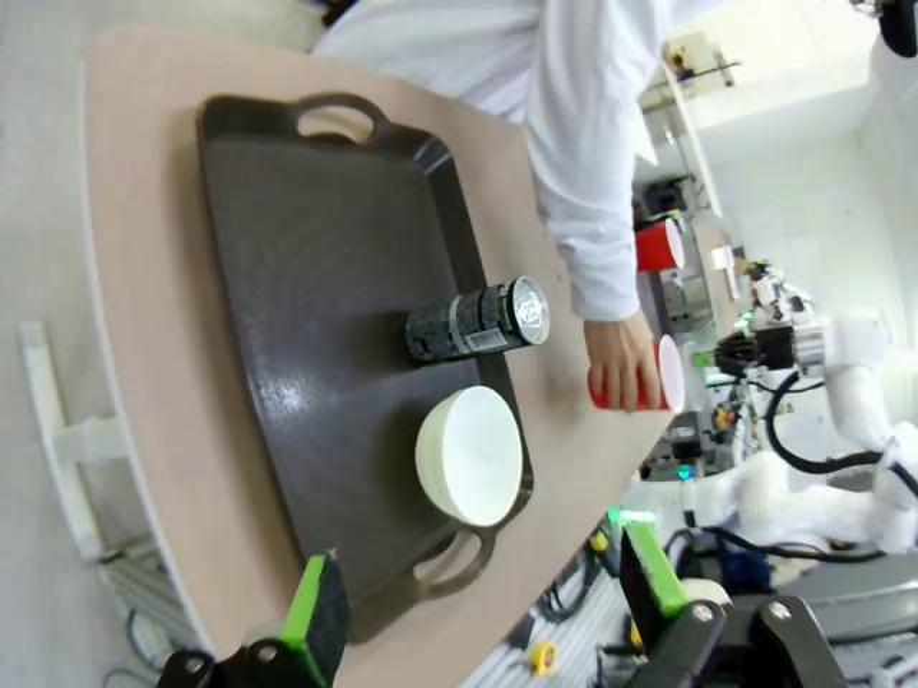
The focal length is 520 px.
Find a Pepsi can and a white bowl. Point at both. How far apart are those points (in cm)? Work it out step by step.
Pepsi can: at (474, 324), depth ≈ 38.0 cm
White bowl: at (471, 456), depth ≈ 40.1 cm
Difference in the image plane ≈ 10.2 cm
Depth difference = 40.1 - 38.0 = 2.1 cm
Total distance = √(difference in the image plane² + depth difference²) = √(10.2² + 2.1²) = 10.4 cm
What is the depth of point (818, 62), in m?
2.852
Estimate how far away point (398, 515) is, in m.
0.396
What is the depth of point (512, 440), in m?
0.450
